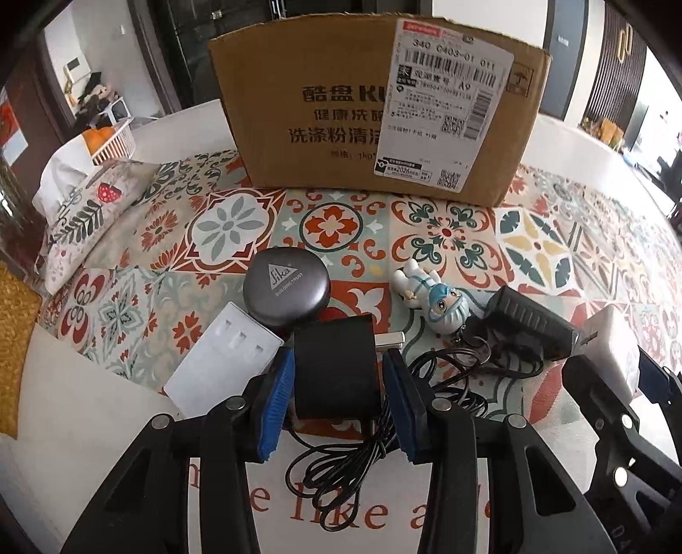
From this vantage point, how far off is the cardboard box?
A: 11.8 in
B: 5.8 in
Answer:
B
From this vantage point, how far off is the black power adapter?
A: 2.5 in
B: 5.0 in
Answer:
B
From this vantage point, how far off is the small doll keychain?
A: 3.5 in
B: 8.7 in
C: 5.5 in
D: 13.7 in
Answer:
C
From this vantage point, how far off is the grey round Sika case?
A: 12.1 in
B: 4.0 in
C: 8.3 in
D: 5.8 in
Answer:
D
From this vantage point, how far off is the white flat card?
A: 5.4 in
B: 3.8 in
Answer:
A
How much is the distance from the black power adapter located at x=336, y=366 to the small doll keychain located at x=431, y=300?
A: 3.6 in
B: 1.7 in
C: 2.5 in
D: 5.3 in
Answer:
C
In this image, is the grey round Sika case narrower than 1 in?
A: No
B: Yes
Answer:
A
